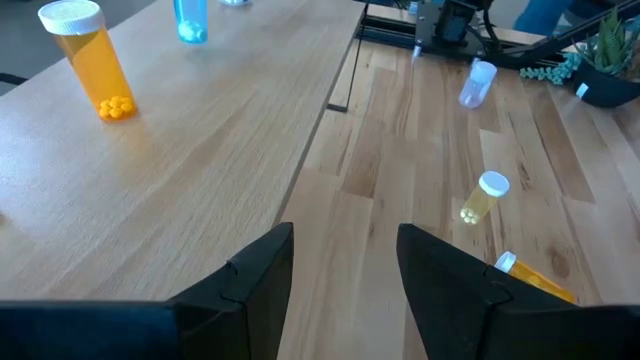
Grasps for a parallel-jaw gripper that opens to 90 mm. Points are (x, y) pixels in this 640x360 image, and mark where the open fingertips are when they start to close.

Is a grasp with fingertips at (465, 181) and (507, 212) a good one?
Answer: Yes

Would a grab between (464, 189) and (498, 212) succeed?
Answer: Yes

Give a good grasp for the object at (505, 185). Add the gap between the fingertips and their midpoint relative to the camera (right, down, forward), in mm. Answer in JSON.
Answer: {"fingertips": [[461, 187], [502, 213]], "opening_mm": 47, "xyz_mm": [166, 18, 336]}

